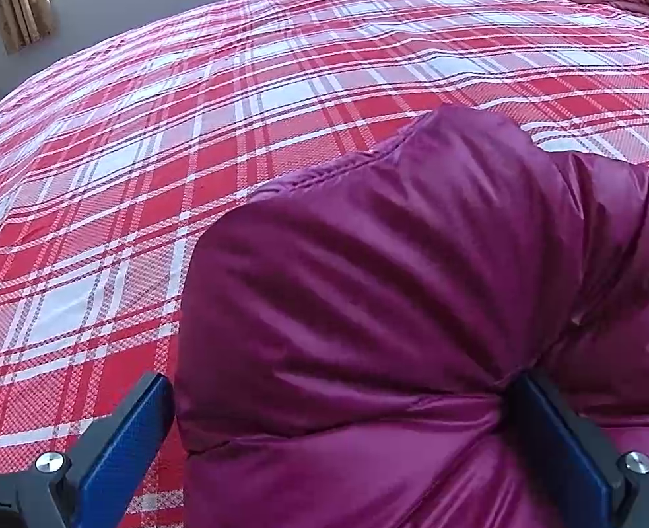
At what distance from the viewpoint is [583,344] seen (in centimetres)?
9.0

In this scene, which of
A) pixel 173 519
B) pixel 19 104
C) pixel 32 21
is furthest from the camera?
pixel 32 21

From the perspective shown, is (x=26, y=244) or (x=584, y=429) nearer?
(x=584, y=429)

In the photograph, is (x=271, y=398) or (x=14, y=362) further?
(x=14, y=362)

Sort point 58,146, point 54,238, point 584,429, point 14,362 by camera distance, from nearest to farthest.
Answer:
point 584,429, point 14,362, point 54,238, point 58,146

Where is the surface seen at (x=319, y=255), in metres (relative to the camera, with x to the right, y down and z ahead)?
(-0.001, -0.002, 0.082)

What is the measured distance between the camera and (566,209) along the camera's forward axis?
0.083 m

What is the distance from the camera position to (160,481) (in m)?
0.126

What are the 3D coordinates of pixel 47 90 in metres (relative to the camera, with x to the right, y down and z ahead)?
(-0.598, -0.366, 0.663)

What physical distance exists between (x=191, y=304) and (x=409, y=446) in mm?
57

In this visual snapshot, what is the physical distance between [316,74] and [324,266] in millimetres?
319

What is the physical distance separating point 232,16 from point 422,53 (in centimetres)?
54.5

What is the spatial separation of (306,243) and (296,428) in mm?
39

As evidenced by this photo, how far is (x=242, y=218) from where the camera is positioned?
0.280ft

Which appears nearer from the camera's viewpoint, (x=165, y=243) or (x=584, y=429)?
(x=584, y=429)

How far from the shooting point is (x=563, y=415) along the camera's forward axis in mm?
76

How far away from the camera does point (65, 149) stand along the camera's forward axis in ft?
1.176

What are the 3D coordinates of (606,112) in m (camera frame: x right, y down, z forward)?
(0.219, -0.119, 0.246)

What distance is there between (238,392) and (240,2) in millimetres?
1057

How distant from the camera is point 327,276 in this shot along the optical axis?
8.1 centimetres

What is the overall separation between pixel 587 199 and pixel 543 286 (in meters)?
0.026

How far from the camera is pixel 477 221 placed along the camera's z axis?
3.21 inches

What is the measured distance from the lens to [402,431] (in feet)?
0.269
